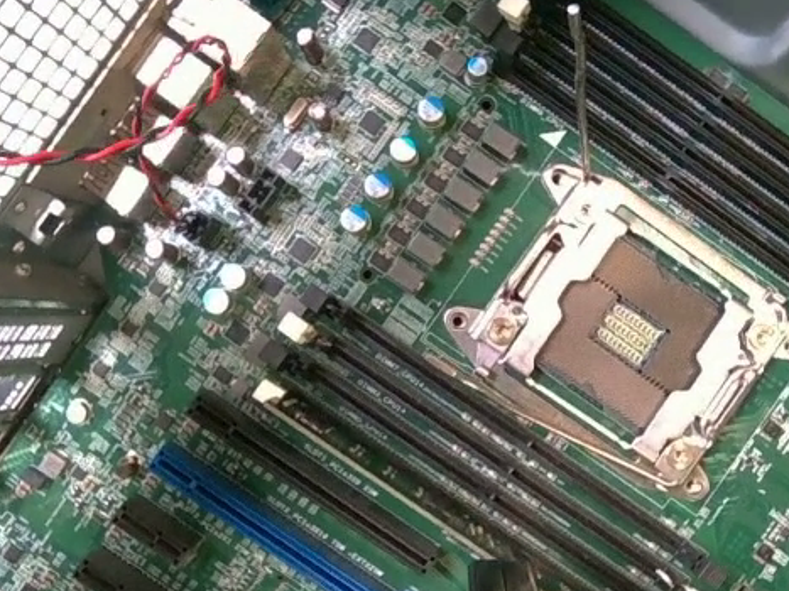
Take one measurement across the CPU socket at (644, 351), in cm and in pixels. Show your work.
Physical size ≈ 8.3 cm
Edge pixels: (519, 264), (732, 413)
Size in pixels = sqrt((732 - 519)^2 + (413 - 264)^2) = 260 px
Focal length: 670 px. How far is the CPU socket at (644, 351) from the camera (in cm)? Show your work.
Depth = focal length * physical size / size in pixels = 670 * 8.3 / 260 = 21.4 cm
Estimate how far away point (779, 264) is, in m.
0.213
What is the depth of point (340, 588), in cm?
20.5
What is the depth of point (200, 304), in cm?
21.3
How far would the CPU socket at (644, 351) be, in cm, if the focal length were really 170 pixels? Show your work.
Depth = focal length * physical size / size in pixels = 170 * 8.3 / 260 = 5.4 cm
